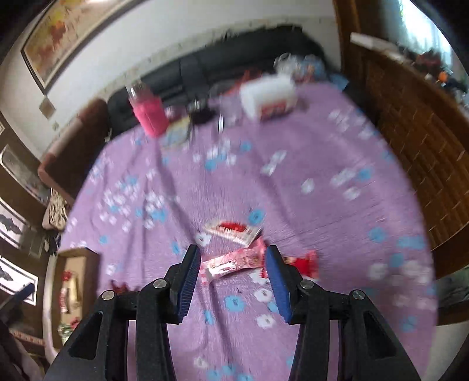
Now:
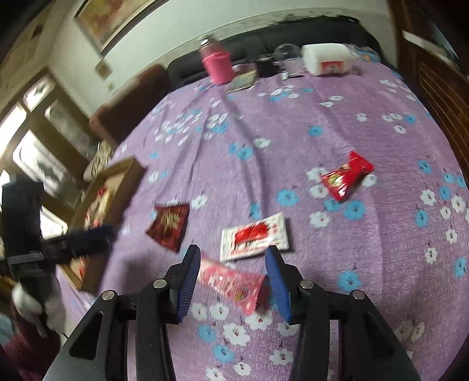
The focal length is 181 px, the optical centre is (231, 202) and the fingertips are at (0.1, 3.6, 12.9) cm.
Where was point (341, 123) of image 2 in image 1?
[285, 200]
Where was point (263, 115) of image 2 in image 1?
[200, 195]
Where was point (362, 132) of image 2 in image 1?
[309, 209]
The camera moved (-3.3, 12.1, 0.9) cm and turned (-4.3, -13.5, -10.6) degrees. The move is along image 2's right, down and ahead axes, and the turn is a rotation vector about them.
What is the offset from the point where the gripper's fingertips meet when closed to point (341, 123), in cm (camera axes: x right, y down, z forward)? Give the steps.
Match in image 1: (285, 200)
Lens distortion: too large to triangulate
Depth ≈ 22.3 cm
Right of the camera ≈ 17.1 cm
Down from the camera ≈ -12.3 cm
Offset = (right, down, depth) − fingertips = (17.1, -12.3, 22.3) − (0.1, 3.6, 12.9) = (17.0, -15.9, 9.4) cm
Between the fingers? no
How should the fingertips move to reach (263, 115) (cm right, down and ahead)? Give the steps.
Match in image 1: (200, 195)
Lens distortion: too large to triangulate
Depth ≈ 30.3 cm
Right of the camera ≈ 5.8 cm
Down from the camera ≈ -16.0 cm
Offset = (right, down, depth) − fingertips = (5.8, -16.0, 30.3) − (0.1, 3.6, 12.9) = (5.7, -19.6, 17.4) cm
Between the fingers? no
